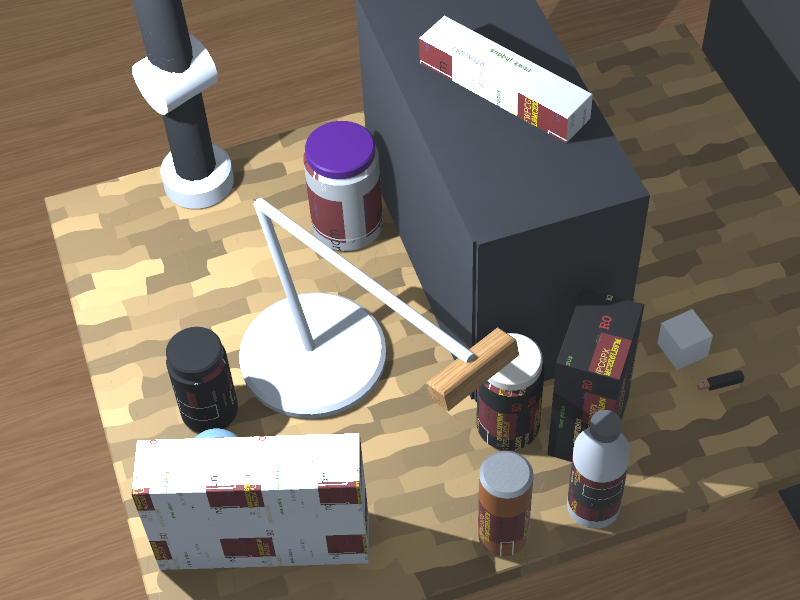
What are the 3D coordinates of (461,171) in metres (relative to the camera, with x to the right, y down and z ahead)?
(0.061, -0.128, 1.455)

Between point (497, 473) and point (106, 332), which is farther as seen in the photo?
point (106, 332)

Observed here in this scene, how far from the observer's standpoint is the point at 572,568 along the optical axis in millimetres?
2178

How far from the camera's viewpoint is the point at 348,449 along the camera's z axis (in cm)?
140.8

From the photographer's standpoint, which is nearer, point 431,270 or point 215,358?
point 215,358

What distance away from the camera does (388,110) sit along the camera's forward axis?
1.619 metres

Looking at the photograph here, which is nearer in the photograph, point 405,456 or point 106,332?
point 405,456

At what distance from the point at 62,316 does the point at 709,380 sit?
126.5 centimetres

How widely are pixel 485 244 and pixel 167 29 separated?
456mm

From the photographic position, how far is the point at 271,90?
2.786m

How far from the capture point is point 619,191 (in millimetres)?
1433

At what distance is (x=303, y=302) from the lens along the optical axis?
1.695 m

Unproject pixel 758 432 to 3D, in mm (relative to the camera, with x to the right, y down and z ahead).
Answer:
(392, 145, 1592)

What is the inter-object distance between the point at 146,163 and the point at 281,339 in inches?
43.86

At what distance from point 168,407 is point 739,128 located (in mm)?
802

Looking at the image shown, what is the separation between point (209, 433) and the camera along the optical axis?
1.542m

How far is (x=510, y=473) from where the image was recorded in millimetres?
1420
